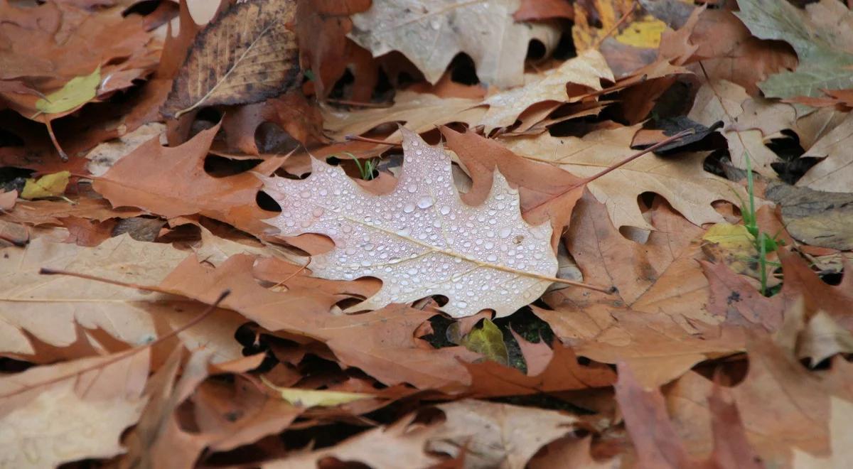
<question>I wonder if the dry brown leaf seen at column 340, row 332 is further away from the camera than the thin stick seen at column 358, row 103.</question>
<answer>No.</answer>
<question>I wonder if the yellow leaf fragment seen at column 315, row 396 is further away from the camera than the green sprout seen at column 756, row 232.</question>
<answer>No.</answer>
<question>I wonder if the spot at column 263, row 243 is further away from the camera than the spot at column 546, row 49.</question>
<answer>No.</answer>
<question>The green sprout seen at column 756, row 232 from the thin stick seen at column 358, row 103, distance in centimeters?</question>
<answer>23.6 centimeters.</answer>
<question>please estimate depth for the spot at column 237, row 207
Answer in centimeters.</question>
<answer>45.6 centimeters.</answer>
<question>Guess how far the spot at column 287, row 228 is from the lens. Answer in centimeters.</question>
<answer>44.0 centimeters.</answer>
